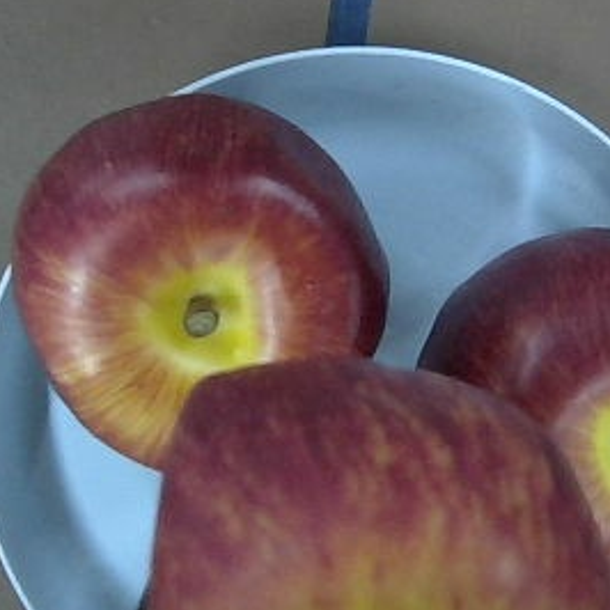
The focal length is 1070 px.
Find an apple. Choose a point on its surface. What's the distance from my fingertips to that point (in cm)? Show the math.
Where the fingertips would meet: pixel (367, 608), depth ≈ 16.0 cm
Apple: pixel (384, 597), depth ≈ 10.8 cm
Ahead = object depth - fingertip depth = 10.8 - 16.0 = -5.2 cm
Right of the fingertips ≈ -0.2 cm
Down from the fingertips ≈ -2.0 cm
Total distance = √(ahead² + right² + down²) = √((-5.2)² + (-0.2)² + (-2.0)²) = 5.6 cm
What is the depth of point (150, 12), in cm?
26.2
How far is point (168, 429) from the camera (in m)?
0.202
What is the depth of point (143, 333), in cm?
19.9
